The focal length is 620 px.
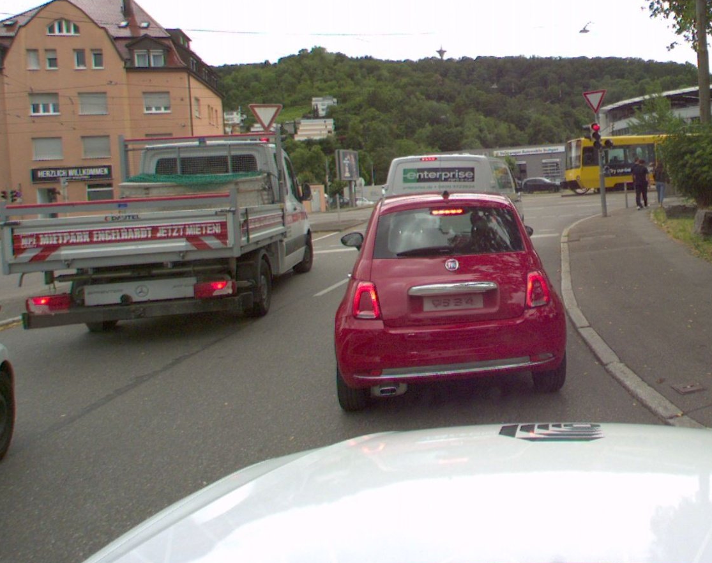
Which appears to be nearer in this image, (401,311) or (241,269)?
(401,311)

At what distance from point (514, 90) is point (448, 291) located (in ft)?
109

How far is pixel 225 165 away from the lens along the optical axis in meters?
9.64

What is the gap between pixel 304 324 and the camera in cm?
767

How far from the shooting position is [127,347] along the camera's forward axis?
24.0 ft

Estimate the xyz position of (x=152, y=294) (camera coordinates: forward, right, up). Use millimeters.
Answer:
(7504, -1974, -77)

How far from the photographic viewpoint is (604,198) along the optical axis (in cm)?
2837

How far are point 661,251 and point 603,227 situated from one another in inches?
209

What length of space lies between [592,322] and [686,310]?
3.29 feet

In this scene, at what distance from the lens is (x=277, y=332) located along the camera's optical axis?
7.39 meters

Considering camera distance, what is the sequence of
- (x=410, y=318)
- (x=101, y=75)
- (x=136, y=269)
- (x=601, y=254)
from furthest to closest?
(x=101, y=75) > (x=601, y=254) > (x=136, y=269) > (x=410, y=318)

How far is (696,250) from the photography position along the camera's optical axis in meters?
9.18

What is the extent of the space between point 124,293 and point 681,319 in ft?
18.9

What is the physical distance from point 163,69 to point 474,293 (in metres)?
51.7

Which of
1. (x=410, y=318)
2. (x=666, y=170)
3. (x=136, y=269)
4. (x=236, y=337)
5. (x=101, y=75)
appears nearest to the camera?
(x=410, y=318)

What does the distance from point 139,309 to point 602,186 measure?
3184cm

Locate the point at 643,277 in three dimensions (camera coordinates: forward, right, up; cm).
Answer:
(789, 390, -2)

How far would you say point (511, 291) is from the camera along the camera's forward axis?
4.20m

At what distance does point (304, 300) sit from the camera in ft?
30.6

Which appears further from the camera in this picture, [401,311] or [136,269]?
[136,269]

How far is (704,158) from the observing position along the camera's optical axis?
15.4m

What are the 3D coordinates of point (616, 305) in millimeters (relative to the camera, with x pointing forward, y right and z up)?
(6645, 2932, -324)

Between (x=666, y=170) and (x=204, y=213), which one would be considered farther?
(x=666, y=170)
